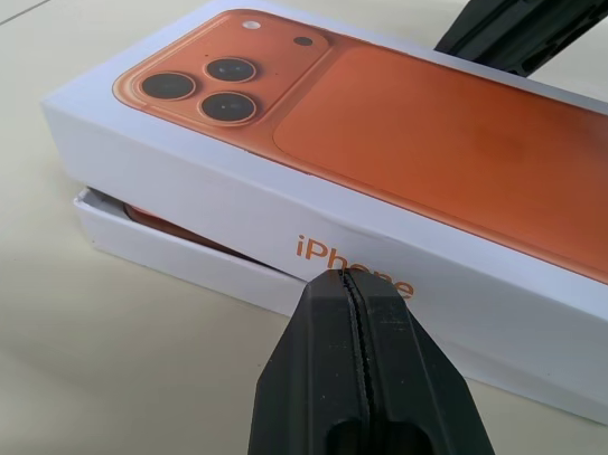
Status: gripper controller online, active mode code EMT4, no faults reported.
By how much does the camera's distance to pixel x=309, y=153 exceed its distance to pixel x=410, y=353 in cm? Answer: 4.4
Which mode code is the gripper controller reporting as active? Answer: The active mode code is EMT4.
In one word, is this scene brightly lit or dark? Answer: Bright
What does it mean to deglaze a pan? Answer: Adding liquid to loosen browned bits
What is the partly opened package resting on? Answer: A pale, cream-coloured surface
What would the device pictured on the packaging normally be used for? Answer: Making calls, messaging and taking photos
Estimate the camera's range to the white box at x=168, y=249. Use cm. Answer: 12.8
Tell me how far into the scene the phone at x=152, y=219 sits, measured from the camera. Use cm. Answer: 12.7
